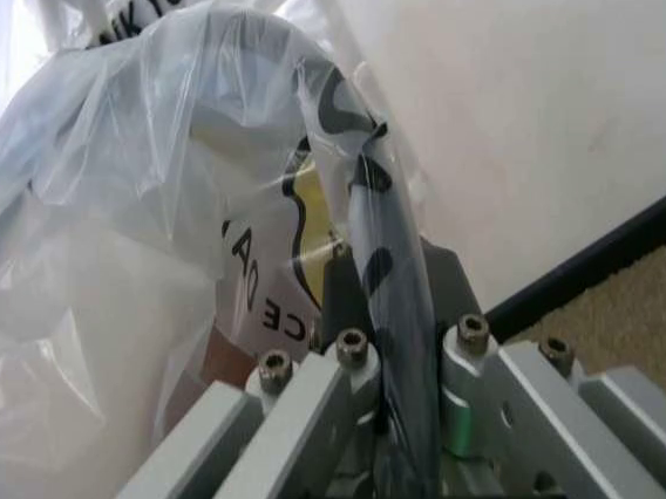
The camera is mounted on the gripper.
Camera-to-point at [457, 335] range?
9 cm
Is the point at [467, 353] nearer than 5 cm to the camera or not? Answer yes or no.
No
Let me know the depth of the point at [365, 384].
9 cm
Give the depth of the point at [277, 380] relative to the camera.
8 cm
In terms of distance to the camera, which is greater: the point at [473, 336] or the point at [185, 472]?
The point at [473, 336]
